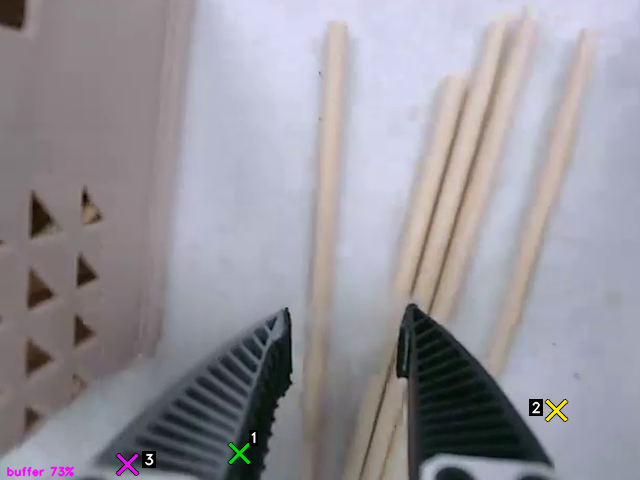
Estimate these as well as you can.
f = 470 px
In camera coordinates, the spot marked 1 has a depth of 3.3 inches.
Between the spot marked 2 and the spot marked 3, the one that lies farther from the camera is the spot marked 2.
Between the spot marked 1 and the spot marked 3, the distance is 0.7 inches.
